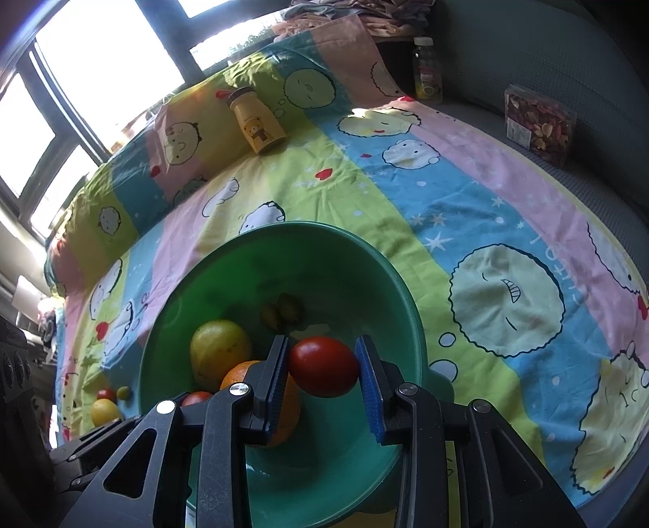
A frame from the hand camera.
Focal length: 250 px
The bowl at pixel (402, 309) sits 119 mm from the camera.
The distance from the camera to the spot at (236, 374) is 155 mm.
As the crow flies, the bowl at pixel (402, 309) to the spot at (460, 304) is 96 mm.
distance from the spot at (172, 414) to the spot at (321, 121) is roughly 530 mm
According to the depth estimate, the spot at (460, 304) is 181 mm from the camera.
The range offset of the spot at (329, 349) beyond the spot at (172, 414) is 45 mm.
